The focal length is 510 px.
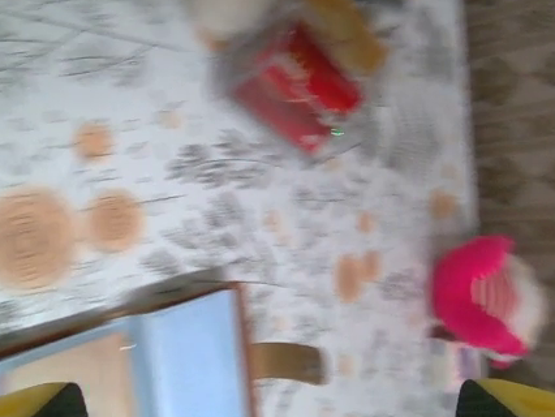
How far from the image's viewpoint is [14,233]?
19.9 centimetres

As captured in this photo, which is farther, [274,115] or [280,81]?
[274,115]

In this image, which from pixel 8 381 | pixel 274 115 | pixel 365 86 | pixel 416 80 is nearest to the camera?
pixel 8 381

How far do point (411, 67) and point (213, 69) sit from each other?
11.98 inches

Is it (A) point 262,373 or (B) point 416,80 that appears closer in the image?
(A) point 262,373

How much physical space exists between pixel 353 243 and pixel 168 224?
0.195 meters

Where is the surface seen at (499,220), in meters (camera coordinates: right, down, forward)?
(0.314, 0.018, 0.725)

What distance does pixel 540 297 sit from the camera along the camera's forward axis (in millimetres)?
579

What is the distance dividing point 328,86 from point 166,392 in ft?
0.662

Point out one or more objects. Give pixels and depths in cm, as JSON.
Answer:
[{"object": "pink toy", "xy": [485, 297], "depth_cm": 51.6}, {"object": "tan card", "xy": [110, 398], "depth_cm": 21.5}]

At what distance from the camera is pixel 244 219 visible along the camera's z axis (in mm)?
310

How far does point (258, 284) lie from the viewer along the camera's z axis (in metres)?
0.318

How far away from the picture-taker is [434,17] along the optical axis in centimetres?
60.2

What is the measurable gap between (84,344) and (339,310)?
227 millimetres

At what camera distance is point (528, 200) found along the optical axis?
703mm

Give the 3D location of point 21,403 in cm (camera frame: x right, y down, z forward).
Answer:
(-4.1, 3.1, 7.9)

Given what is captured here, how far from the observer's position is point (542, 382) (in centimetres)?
69.4

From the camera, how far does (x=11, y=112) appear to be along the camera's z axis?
0.657 ft
